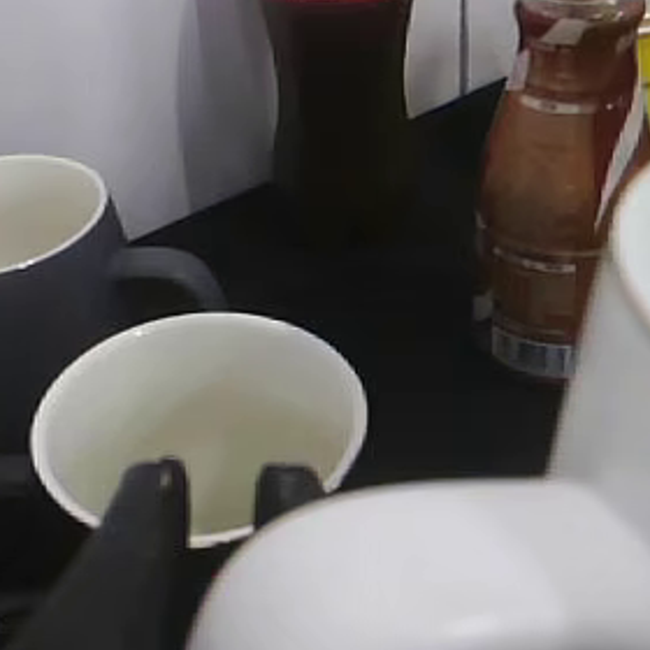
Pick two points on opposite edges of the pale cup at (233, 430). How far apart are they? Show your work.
Real size ≈ 7.6 cm
Opposite edges: (31, 430), (365, 430)
Size in pixels = 365 − 31 = 334 px
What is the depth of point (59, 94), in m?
0.445
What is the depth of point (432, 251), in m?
0.452
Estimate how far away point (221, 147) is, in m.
0.498
